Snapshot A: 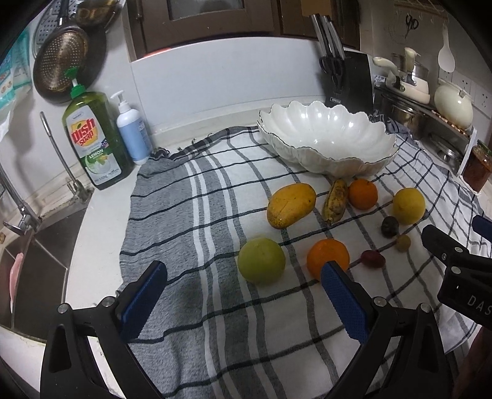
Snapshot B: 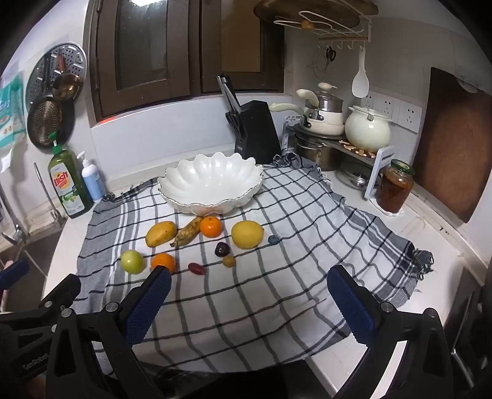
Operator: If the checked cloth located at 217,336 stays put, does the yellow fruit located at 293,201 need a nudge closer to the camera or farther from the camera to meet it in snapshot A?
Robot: closer
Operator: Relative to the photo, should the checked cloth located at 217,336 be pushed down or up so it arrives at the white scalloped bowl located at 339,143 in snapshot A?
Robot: up
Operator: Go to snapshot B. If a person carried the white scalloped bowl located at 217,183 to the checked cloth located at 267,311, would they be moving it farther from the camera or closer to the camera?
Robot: closer
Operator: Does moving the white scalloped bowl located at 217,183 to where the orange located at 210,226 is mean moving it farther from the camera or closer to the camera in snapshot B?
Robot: closer
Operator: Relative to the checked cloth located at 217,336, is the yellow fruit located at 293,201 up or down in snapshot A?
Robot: up
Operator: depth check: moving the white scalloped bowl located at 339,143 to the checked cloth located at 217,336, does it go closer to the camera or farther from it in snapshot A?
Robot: closer
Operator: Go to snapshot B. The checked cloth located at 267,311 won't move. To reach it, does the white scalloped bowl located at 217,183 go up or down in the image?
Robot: down
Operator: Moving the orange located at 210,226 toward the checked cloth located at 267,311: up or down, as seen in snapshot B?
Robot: down
